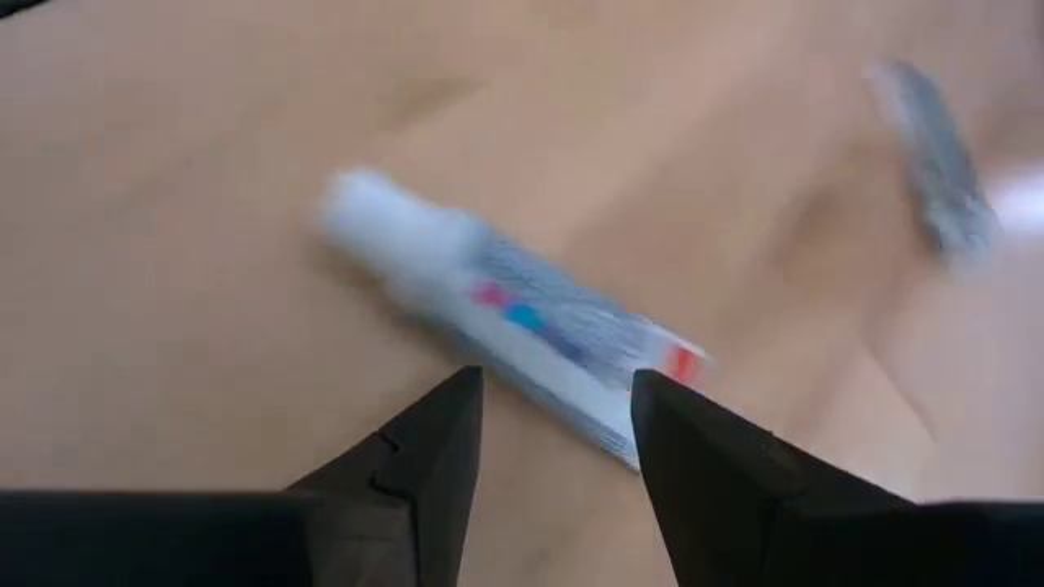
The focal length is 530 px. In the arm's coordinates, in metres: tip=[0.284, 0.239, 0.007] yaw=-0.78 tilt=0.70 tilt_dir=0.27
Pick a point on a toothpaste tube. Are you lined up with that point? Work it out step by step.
Toothpaste tube: at (496, 310)
Going straight down, the gripper lands at: (551, 391)
Offset right in the image ≈ -0.016 m
Offset up in the image ≈ 0.015 m
Image right, in the arm's axes = (cos(yaw), sin(yaw)) = (cos(-0.78), sin(-0.78)) = (0.711, -0.703)
Image up, in the arm's axes = (-sin(yaw), cos(yaw)) = (0.703, 0.711)
Move = offset right * image right + offset up * image up = -0.016 * (0.711, -0.703) + 0.015 * (0.703, 0.711) = (-0.001, 0.022) m
Goal = tip + move = (0.284, 0.239) + (-0.001, 0.022) = (0.283, 0.261) m
Distance to move = sqrt((-0.001)^2 + 0.022^2) = 0.022 m
Lined up (within 0.02 m)? 0.022 >= 0.02, so no
